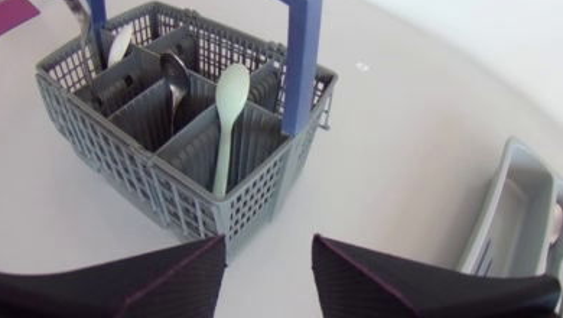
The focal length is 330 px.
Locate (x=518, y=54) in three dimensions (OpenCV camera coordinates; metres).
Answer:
(0.491, -0.214, 0.522)

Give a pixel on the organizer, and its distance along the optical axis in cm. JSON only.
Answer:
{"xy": [531, 226], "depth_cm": 30.2}

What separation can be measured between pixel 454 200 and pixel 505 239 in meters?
0.085

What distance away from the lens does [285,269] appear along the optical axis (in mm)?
270

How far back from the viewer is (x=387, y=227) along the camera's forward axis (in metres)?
0.310

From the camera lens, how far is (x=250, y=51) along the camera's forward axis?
280 mm

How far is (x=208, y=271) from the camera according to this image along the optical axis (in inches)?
4.43

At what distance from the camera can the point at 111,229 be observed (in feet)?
0.870

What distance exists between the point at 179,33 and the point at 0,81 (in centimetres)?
34.9

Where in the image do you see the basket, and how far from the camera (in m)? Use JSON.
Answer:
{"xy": [134, 151], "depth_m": 0.181}

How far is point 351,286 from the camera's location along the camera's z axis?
88mm

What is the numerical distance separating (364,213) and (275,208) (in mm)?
99

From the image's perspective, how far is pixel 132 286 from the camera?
66 millimetres

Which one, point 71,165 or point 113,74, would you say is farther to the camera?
point 71,165

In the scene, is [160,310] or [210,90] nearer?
[160,310]

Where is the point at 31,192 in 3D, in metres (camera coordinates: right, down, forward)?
(-0.260, 0.036, 0.268)

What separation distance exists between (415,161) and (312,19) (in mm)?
276

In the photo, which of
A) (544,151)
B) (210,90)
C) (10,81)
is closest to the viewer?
(210,90)

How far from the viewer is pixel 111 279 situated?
6.9cm
